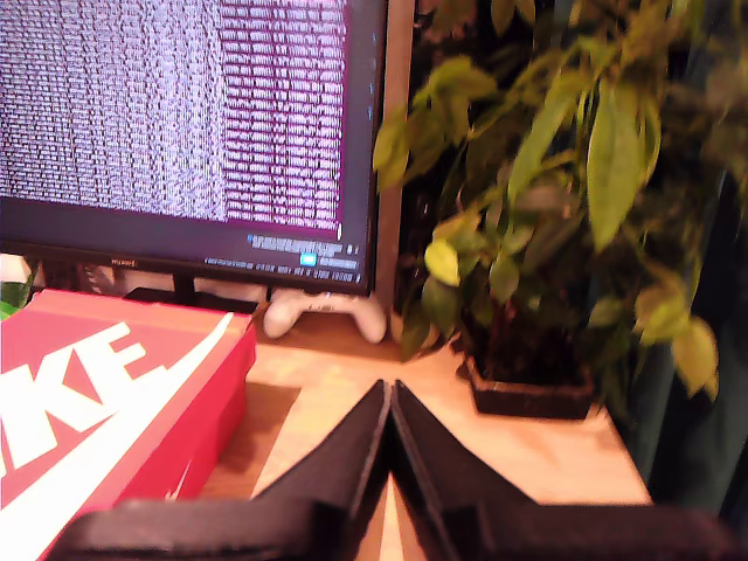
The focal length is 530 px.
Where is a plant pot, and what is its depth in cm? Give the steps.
Location: (533, 392)
Edges: (470, 384), (588, 410)
Size in pixels = √((588 − 470)² + (410 − 384)²) = 121 px
Physical size ≈ 12.2 cm
Depth = focal length × physical size / size in pixels = 530 × 12.2 / 121 = 53.4 cm
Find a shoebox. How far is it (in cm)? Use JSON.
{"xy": [106, 396], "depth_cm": 39.4}
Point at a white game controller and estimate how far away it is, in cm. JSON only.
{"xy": [367, 317], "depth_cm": 67.8}
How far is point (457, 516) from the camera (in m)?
0.065
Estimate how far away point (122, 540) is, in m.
0.053
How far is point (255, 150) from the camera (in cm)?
52.0
